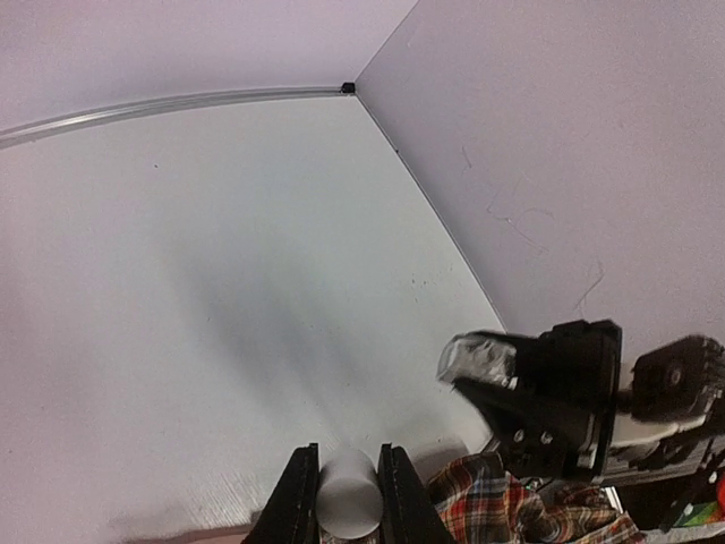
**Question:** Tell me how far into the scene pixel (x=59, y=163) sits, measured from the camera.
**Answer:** About 398 mm.

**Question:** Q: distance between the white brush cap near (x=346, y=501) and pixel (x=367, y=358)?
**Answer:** That's roughly 446 mm.

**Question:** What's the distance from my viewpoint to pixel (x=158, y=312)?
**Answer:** 401 mm from the camera.

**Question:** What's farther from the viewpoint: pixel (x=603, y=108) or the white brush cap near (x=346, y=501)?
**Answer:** It would be pixel (x=603, y=108).

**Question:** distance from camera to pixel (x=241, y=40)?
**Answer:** It's about 526 mm away.

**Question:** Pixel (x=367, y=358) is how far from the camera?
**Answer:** Roughly 519 mm from the viewpoint.

